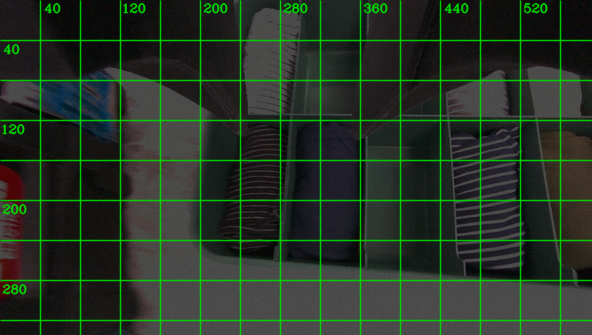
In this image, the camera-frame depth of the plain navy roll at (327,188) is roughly 23cm.
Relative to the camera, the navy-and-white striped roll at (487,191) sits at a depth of 21cm.
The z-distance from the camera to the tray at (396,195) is 28cm.
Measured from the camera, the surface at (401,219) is 27cm away.
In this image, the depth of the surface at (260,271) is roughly 28cm.
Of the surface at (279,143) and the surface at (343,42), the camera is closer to the surface at (279,143).
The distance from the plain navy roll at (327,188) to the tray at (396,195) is 8cm.
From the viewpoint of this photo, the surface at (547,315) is 23cm away.
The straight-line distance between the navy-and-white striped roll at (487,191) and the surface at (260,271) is 20cm.
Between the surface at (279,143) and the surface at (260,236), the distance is 8cm.
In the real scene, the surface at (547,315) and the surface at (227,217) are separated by 26cm, point to point.
